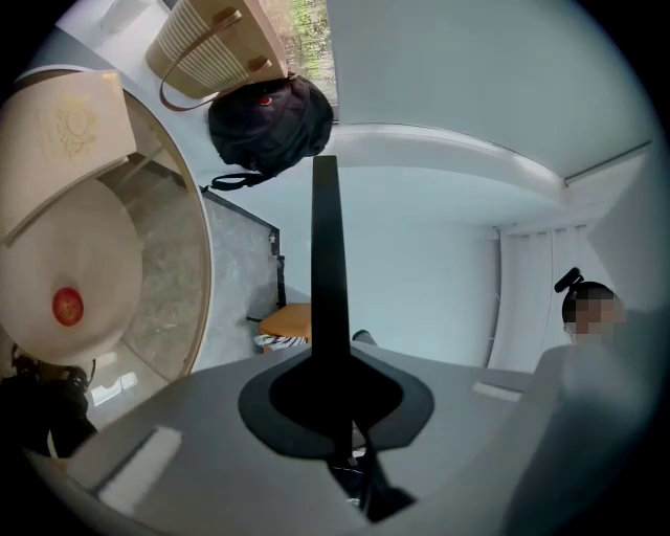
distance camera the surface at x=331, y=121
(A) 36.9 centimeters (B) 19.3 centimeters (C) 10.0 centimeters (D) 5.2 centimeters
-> (A)
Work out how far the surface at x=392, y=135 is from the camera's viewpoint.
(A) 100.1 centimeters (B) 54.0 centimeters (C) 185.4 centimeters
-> (B)
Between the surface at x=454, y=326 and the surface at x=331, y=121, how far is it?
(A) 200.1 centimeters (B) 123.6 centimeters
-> (A)
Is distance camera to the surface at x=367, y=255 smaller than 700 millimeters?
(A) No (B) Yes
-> (A)
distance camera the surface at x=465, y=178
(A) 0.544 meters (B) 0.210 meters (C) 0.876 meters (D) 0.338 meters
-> (A)
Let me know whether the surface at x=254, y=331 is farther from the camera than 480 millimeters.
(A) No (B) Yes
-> (B)
